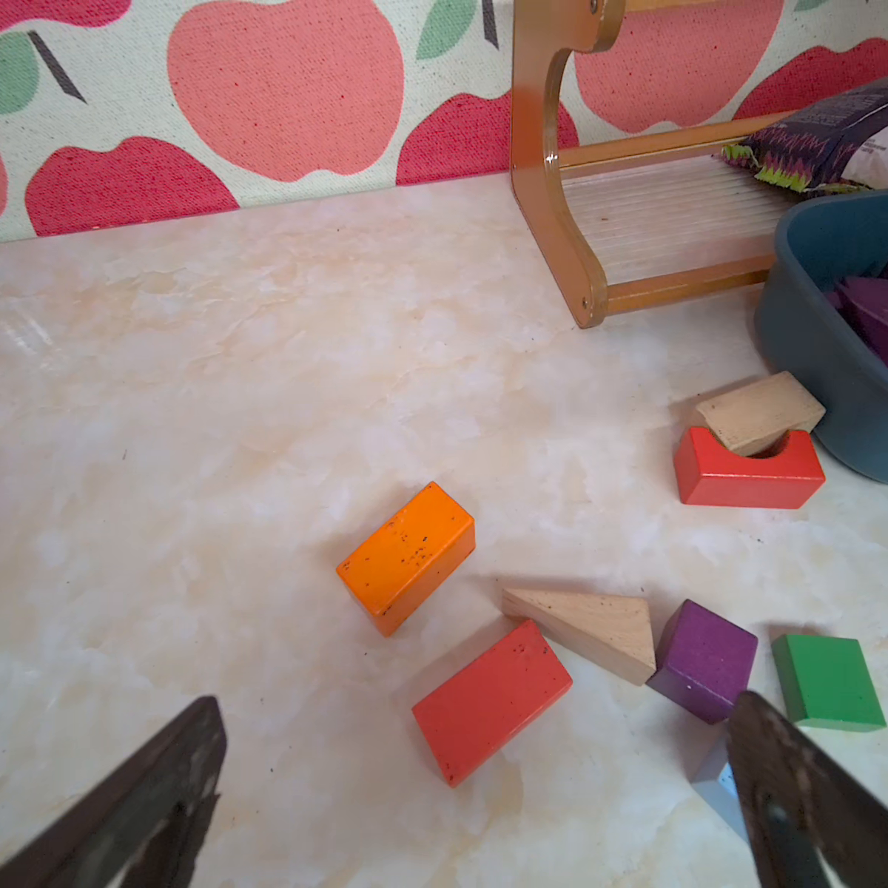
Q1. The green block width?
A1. 3.3 cm

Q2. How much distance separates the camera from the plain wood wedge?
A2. 19.9 cm

